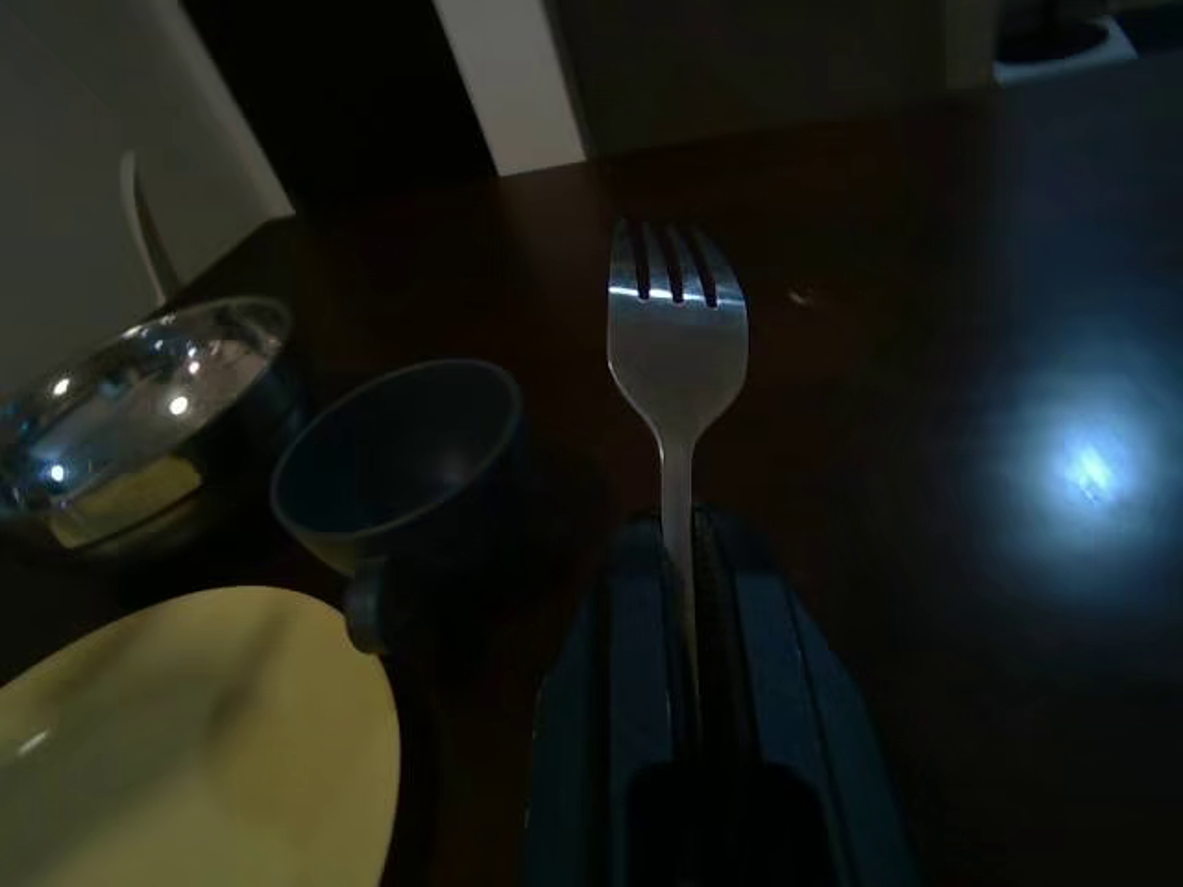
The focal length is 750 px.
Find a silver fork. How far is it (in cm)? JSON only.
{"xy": [675, 328], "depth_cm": 12.7}
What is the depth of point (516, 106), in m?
0.98
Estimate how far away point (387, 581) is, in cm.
21.8
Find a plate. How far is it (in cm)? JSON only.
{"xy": [207, 743], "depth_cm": 23.8}
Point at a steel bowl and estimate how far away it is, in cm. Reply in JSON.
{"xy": [93, 499], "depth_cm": 28.8}
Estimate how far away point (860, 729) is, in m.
0.07
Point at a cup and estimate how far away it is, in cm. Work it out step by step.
Location: (420, 512)
Opposite edges: (321, 558), (521, 435)
Apparent size = sqrt((521 - 321)^2 + (558 - 435)^2) = 235 px
True size ≈ 7.3 cm
Depth = focal length * true size / apparent size = 750 * 7.3 / 235 = 23.3 cm
